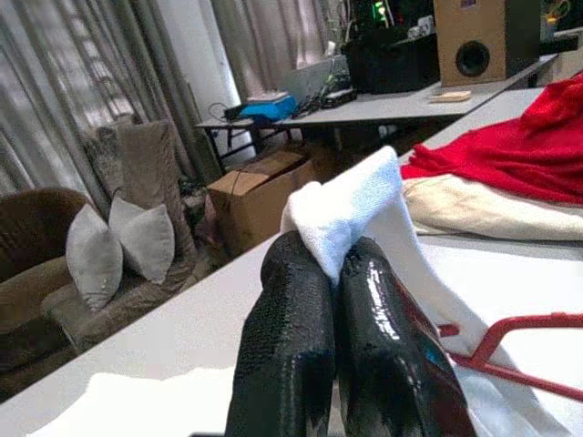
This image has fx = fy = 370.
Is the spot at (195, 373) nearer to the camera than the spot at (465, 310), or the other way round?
The spot at (465, 310)
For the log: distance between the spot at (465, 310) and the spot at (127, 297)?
103.7 cm
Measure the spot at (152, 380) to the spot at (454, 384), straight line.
36.4 cm
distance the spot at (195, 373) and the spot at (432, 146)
64.0 cm
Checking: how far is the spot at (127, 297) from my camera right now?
104.5 cm
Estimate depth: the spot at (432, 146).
77.3 cm
